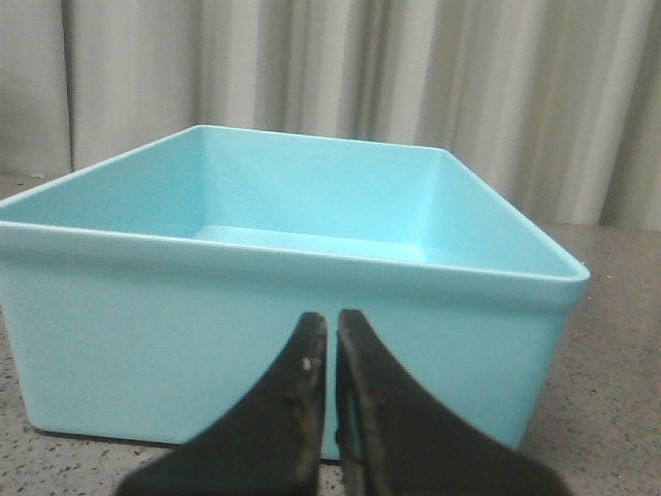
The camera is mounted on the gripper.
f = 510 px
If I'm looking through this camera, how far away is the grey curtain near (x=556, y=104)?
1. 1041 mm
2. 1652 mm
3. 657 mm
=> 3
